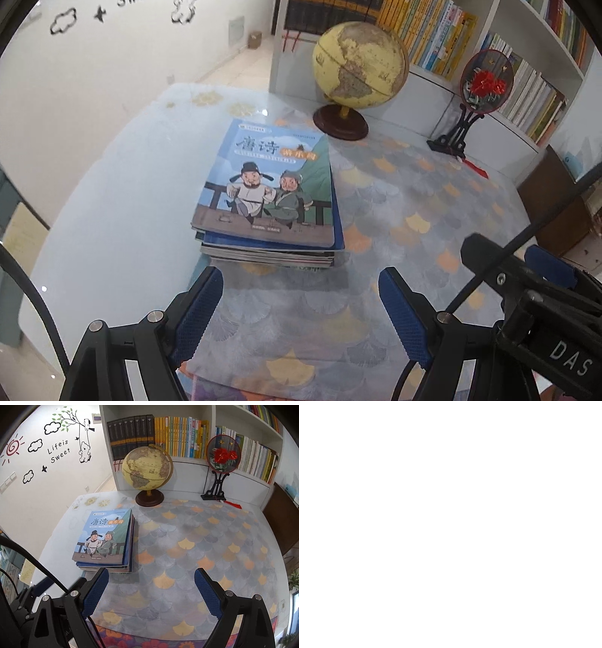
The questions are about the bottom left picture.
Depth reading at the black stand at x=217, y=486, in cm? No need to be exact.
The estimated depth of the black stand at x=217, y=486 from the camera is 48 centimetres.
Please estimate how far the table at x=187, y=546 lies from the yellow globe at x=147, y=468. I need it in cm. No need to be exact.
The straight-line distance between the table at x=187, y=546 and the yellow globe at x=147, y=468 is 29 centimetres.
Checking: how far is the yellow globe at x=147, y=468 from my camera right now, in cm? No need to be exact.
Looking through the camera, the yellow globe at x=147, y=468 is about 34 centimetres away.
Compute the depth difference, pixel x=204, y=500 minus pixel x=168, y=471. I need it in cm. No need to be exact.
Measured from the camera, pixel x=204, y=500 sits behind pixel x=168, y=471 by 13 centimetres.
